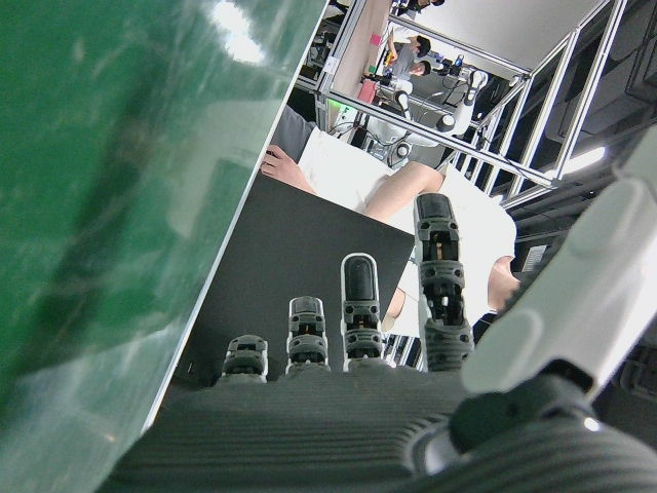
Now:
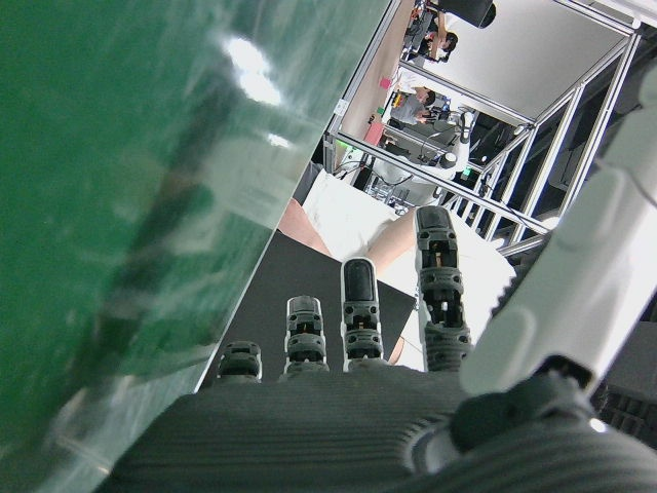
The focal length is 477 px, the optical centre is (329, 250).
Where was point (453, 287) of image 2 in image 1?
moved
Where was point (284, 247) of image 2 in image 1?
[281, 195]
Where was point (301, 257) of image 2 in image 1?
[299, 204]
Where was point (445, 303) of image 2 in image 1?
moved
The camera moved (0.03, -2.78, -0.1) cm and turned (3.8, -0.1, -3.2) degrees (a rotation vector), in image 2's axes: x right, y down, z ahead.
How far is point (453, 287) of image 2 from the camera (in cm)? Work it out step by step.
Same point in image 1: it moved, so can't triangulate
Depth ≈ 18.4 cm
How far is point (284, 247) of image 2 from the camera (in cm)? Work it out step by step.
Same point in image 1: (281, 195)
Lens distortion: small
With the camera's turn undone = (281, 195) rotated by (-3.8, 0.1, 3.2) degrees = (284, 224)
Disparity in y = 224 - 247 = -23 px
Pixels from centre = 224 - 250 = -26 px
Depth = (focal length · move down - pixels from centre · move ahead) / disparity = (477 · (-2.78) - (-26) · (-0.1)) / (-23) = (-1326.06 - 2.6) / (-23) = -1328.66 / (-23) = 57.8 cm
